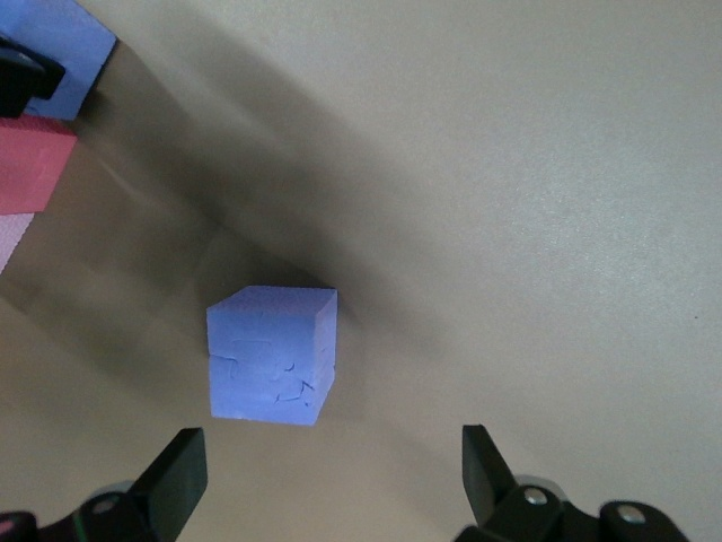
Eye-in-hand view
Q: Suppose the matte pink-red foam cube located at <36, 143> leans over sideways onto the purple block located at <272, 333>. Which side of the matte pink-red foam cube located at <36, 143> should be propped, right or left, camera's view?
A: right
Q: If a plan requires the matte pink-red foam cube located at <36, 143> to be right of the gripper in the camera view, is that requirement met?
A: no
